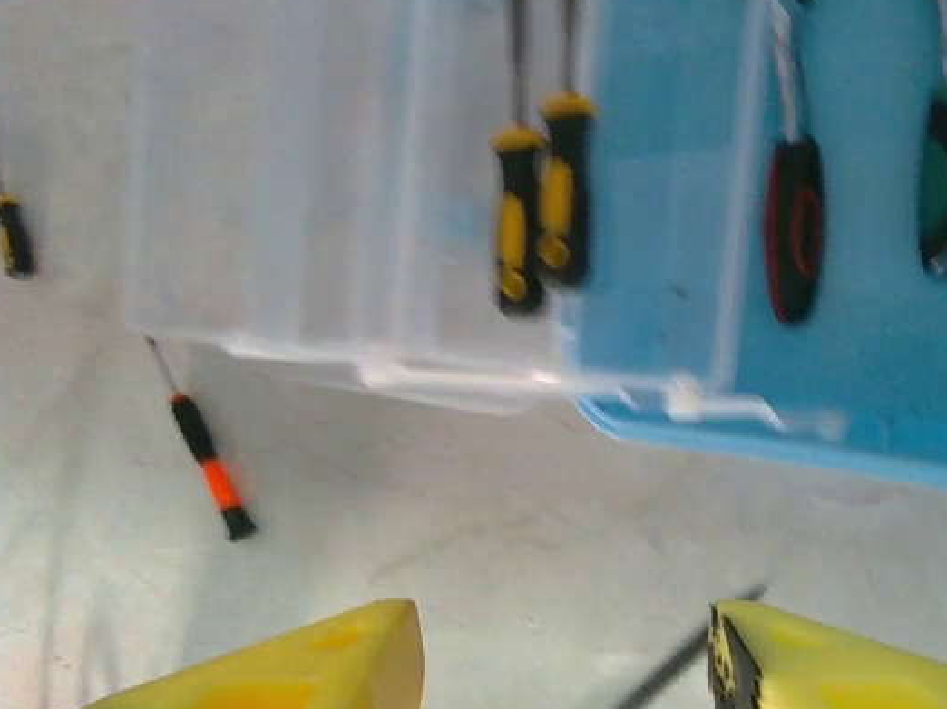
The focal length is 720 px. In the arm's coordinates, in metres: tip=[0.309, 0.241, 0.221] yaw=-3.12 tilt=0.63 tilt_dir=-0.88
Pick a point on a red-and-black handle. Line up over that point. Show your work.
Red-and-black handle: at (797, 202)
Where the gripper would land: (778, 468)
Error right in the image ≈ 0.012 m
Error up in the image ≈ 0.098 m
Image right, in the arm's axes = (cos(yaw), sin(yaw)) = (cos(-3.12), sin(-3.12)) = (-1.000, -0.022)
Image up, in the arm's axes = (-sin(yaw), cos(yaw)) = (0.022, -1.000)
Move = error right × image right + error up × image up = 0.012 × (-1.000, -0.022) + 0.098 × (0.022, -1.000) = (-0.010, -0.098) m
New position = tip + move = (0.309, 0.241) + (-0.010, -0.098) = (0.299, 0.143) m
Distance to move = √((-0.010)² + (-0.098)²) = 0.099 m
Lined up before moving (within 0.02 m)? 0.099 ≥ 0.02, so no
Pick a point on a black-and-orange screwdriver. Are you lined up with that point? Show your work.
Black-and-orange screwdriver: at (187, 416)
Where the gripper would land: (778, 468)
Error right in the image ≈ -0.329 m
Error up in the image ≈ 0.018 m
Image right, in the arm's axes = (cos(yaw), sin(yaw)) = (cos(-3.12), sin(-3.12)) = (-1.000, -0.022)
Image up, in the arm's axes = (-sin(yaw), cos(yaw)) = (0.022, -1.000)
Move = error right × image right + error up × image up = -0.329 × (-1.000, -0.022) + 0.018 × (0.022, -1.000) = (0.329, -0.011) m
New position = tip + move = (0.309, 0.241) + (0.329, -0.011) = (0.638, 0.230) m
Distance to move = √(0.329² + (-0.011)²) = 0.329 m
Lined up (within 0.02 m)? 0.329 ≥ 0.02, so no
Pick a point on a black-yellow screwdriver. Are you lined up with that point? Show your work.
Black-yellow screwdriver: at (566, 231)
Where the gripper would land: (778, 468)
Error right in the image ≈ -0.047 m
Error up in the image ≈ 0.080 m
Image right, in the arm's axes = (cos(yaw), sin(yaw)) = (cos(-3.12), sin(-3.12)) = (-1.000, -0.022)
Image up, in the arm's axes = (-sin(yaw), cos(yaw)) = (0.022, -1.000)
Move = error right × image right + error up × image up = -0.047 × (-1.000, -0.022) + 0.080 × (0.022, -1.000) = (0.049, -0.079) m
New position = tip + move = (0.309, 0.241) + (0.049, -0.079) = (0.358, 0.162) m
Distance to move = √(0.049² + (-0.079)²) = 0.093 m
Lined up (within 0.02 m)? 0.093 ≥ 0.02, so no
